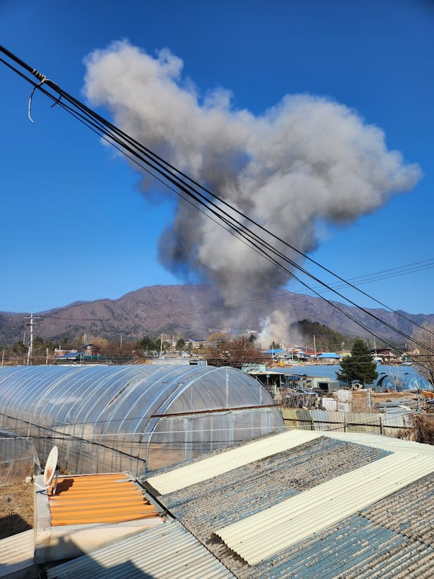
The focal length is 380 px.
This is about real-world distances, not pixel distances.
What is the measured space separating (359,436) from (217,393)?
4463 mm

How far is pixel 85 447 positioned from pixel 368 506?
355 inches

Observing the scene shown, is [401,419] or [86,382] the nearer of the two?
[86,382]

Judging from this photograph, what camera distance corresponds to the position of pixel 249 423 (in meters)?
12.6

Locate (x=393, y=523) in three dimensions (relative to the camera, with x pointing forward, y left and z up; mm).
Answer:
(5875, -2712, -3594)

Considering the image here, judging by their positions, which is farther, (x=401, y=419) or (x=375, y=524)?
(x=401, y=419)

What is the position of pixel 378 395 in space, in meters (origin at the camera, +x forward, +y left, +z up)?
(38.31, -16.20, -10.59)

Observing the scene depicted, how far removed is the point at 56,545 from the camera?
5.95m

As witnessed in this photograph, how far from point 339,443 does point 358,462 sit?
1.54m

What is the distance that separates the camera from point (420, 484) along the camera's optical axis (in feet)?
23.4

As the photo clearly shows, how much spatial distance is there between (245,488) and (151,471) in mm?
3189

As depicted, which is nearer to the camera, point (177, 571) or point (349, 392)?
point (177, 571)

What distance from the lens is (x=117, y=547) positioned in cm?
610

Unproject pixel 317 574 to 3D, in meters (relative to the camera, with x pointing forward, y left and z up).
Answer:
(4.95, -1.30, -3.69)

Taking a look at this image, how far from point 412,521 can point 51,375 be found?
58.5ft

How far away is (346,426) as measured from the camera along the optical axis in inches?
730

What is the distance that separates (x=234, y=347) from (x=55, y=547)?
43.6 metres

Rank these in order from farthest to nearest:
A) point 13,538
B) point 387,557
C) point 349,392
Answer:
1. point 349,392
2. point 13,538
3. point 387,557

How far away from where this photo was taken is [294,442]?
10.7m

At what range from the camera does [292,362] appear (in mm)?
71250

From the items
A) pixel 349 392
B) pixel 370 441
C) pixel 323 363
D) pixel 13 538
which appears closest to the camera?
pixel 13 538

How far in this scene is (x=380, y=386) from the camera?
143 ft

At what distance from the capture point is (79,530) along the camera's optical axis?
616cm
